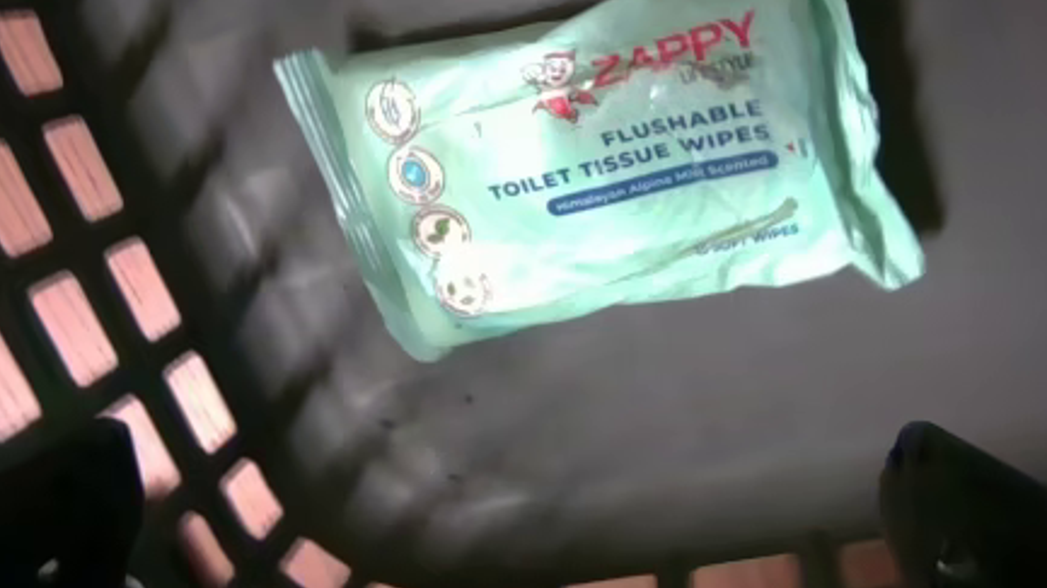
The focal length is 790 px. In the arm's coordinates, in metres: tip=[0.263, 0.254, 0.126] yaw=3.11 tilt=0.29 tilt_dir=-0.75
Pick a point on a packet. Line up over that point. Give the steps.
Packet: at (586, 163)
Spot straight below the gripper: (583, 242)
Gap right in the image ≈ 0.000 m
Gap up in the image ≈ 0.019 m
Image right, in the arm's axes = (cos(yaw), sin(yaw)) = (cos(3.11), sin(3.11)) = (-1.000, 0.032)
Image up, in the arm's axes = (-sin(yaw), cos(yaw)) = (-0.032, -1.000)
Move = gap right * image right + gap up * image up = 0.000 * (-1.000, 0.032) + 0.019 * (-0.032, -1.000) = (-0.001, -0.019) m
Target = tip + move = (0.263, 0.254) + (-0.001, -0.019) = (0.262, 0.235) m
Length of the move = sqrt((-0.001)^2 + (-0.019)^2) = 0.019 m
Lined up already (within 0.02 m)? 0.019 < 0.02, so yes
